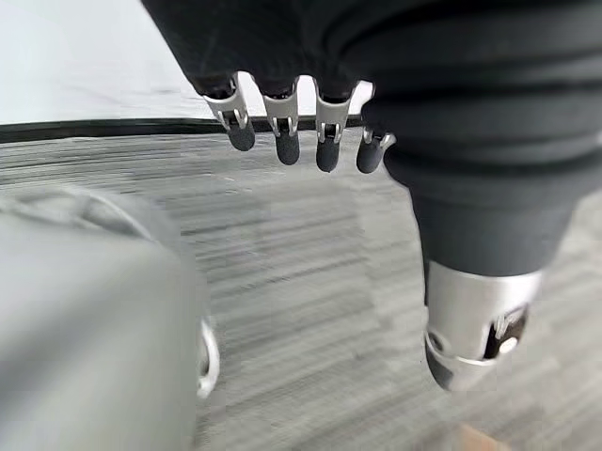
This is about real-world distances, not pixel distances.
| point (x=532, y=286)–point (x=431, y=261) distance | 0.02 m |
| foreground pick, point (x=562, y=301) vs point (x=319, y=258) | point (x=319, y=258) |
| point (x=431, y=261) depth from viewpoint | 0.07 m |
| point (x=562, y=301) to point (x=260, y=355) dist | 0.98 m |
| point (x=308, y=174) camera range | 0.69 m |
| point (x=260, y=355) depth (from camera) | 0.61 m |
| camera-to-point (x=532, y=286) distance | 0.07 m |
